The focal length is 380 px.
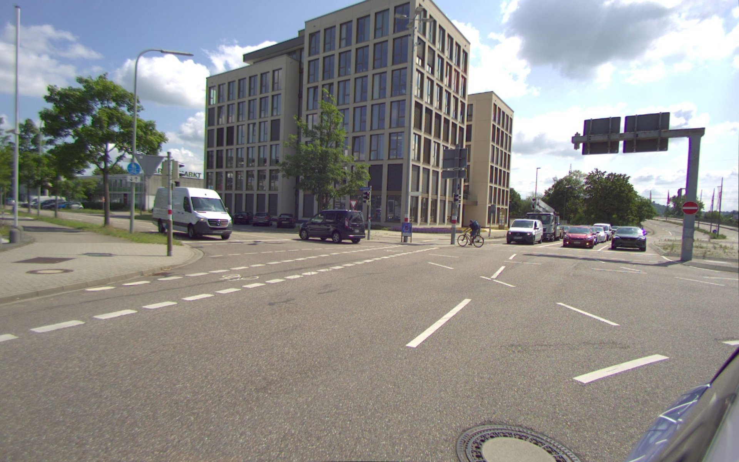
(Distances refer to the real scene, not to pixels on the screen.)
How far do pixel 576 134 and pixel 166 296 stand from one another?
20613mm

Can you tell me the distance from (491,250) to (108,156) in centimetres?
2185

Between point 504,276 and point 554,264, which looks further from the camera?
point 554,264

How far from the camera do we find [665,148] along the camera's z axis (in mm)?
18370

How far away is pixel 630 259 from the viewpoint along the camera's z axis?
1600 centimetres

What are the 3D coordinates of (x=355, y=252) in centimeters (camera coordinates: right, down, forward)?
(-37, 99, 1528)

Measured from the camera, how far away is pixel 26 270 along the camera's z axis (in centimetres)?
817

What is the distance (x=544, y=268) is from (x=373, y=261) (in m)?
5.35

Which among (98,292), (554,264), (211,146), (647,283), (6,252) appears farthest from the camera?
(211,146)

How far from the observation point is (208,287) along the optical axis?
24.6 feet

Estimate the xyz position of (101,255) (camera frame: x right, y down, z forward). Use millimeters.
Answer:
(-7759, 811, 11283)

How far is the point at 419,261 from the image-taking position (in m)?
12.7

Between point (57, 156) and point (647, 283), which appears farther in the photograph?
point (57, 156)

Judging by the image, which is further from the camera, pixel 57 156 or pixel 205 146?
pixel 205 146

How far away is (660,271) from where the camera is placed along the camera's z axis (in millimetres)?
12503

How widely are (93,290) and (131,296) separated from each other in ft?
3.35

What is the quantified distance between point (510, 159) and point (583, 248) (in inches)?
2330

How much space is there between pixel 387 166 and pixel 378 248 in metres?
27.5

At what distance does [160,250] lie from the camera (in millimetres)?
13701

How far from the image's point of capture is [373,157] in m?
47.2

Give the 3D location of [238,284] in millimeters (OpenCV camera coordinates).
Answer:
(-2573, 1140, 7808)

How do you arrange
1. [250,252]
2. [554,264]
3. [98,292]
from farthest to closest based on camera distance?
1. [250,252]
2. [554,264]
3. [98,292]

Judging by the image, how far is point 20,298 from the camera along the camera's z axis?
617 centimetres
